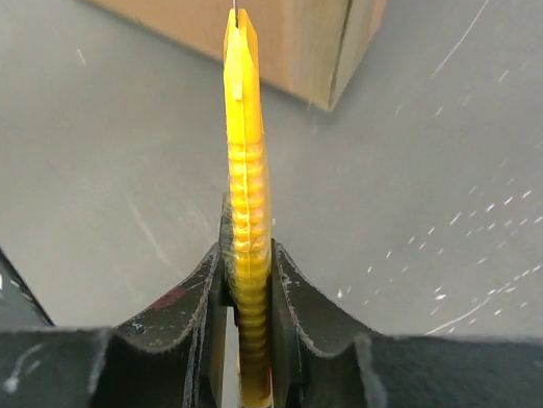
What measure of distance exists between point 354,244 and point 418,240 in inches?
1.47

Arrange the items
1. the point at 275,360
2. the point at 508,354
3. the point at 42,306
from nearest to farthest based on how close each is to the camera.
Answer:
the point at 508,354 → the point at 275,360 → the point at 42,306

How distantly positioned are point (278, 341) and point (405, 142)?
183 mm

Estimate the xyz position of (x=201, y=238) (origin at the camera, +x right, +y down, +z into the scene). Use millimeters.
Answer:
(-40, 20, 231)

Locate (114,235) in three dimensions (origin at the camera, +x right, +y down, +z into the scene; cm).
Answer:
(-8.9, 1.8, 22.9)

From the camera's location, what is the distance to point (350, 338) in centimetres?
7.9

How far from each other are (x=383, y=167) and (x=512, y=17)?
131 mm

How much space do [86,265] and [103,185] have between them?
0.046m

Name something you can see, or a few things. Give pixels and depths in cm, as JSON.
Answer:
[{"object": "yellow knife", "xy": [247, 152], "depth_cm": 9.9}]

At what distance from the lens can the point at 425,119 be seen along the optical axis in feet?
0.807

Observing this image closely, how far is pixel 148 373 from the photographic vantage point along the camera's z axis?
0.104 feet

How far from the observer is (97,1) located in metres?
0.230

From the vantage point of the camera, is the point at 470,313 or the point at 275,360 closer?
the point at 275,360

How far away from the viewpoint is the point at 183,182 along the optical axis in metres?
0.235

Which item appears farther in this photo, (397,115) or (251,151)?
(397,115)

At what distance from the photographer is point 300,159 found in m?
0.239

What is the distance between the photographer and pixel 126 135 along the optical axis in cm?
23.7

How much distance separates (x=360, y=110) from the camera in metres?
0.245
